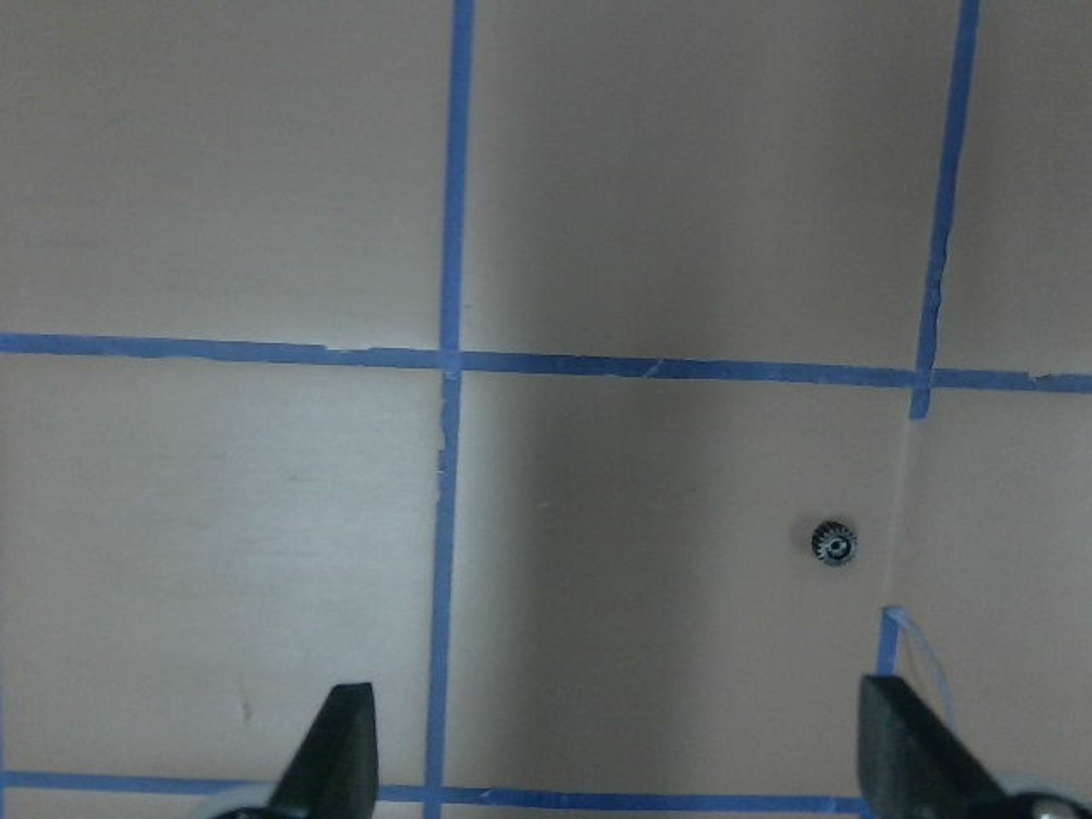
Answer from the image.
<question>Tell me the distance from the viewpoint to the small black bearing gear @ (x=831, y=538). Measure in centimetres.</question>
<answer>approximately 41.4 cm</answer>
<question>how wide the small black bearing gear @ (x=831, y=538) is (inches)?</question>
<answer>approximately 0.9 in</answer>
